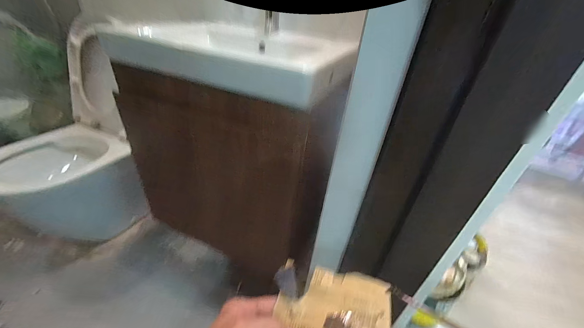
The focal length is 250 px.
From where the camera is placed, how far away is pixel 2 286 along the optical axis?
972 millimetres

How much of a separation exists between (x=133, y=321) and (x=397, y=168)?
3.311 ft

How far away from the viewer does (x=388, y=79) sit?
0.829 feet

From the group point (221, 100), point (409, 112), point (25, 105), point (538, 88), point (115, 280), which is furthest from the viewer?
point (25, 105)

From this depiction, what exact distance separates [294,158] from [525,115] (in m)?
0.36

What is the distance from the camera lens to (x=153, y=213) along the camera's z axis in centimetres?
90.9

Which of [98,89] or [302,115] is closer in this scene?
[302,115]

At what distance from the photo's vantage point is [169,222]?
0.95m

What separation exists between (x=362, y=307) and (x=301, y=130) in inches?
12.52

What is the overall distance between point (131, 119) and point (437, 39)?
773mm

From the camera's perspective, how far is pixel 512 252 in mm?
1167

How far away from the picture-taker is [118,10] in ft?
3.76

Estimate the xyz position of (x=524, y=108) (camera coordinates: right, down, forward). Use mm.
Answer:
(187, -45, 197)

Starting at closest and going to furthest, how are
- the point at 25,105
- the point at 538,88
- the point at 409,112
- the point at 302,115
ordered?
the point at 538,88 → the point at 409,112 → the point at 302,115 → the point at 25,105

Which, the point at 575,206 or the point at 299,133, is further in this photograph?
the point at 575,206

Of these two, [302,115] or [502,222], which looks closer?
[302,115]

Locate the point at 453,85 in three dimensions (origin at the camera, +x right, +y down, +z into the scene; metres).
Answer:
(0.142, -0.069, 0.216)

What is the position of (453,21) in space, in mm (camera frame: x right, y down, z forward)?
(132, -116, 200)

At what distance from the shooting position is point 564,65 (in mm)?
175

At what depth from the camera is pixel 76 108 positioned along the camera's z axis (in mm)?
1030

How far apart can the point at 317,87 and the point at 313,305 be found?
1.116ft

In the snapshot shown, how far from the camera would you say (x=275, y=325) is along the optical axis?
232 millimetres

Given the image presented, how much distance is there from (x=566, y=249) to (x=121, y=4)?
2.23 m
